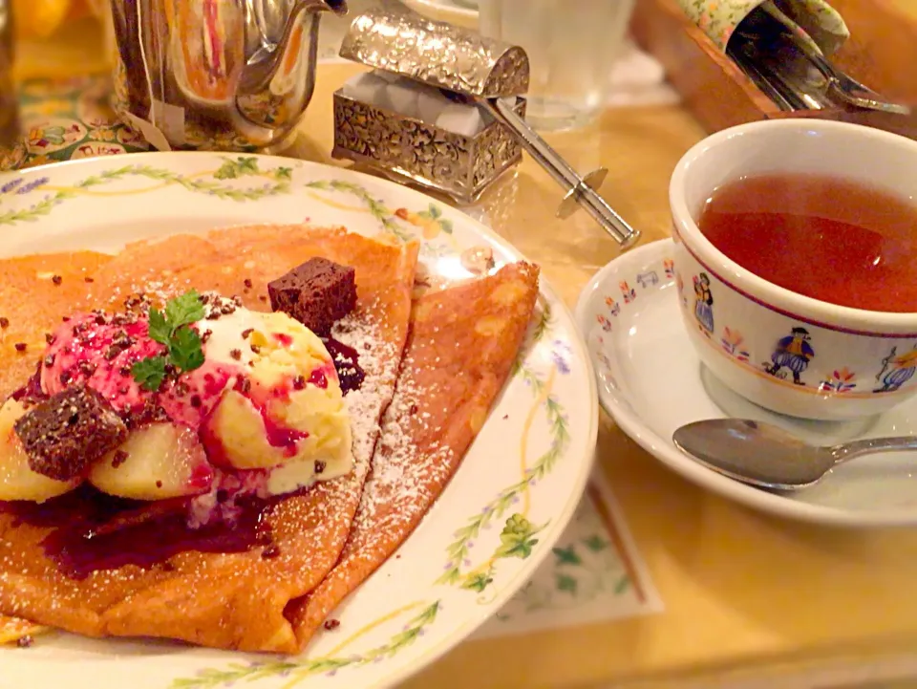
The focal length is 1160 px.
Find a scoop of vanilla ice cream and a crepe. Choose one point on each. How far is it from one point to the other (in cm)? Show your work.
Scoop of vanilla ice cream: at (277, 400), depth ≈ 34.9 cm
Crepe: at (431, 420), depth ≈ 36.8 cm
Offset across the image ≈ 4.7 cm
Depth offset = 36.8 - 34.9 = 1.9 cm
Total distance = sqrt(offset across the image^2 + depth offset^2) = sqrt(4.7^2 + 1.9^2) = 5.1 cm
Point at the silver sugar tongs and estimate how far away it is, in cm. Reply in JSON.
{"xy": [565, 175], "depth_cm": 47.1}
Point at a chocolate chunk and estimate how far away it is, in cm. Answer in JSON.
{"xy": [69, 432], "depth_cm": 31.8}
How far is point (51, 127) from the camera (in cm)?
51.7
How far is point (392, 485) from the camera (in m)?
0.348
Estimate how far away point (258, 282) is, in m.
0.415
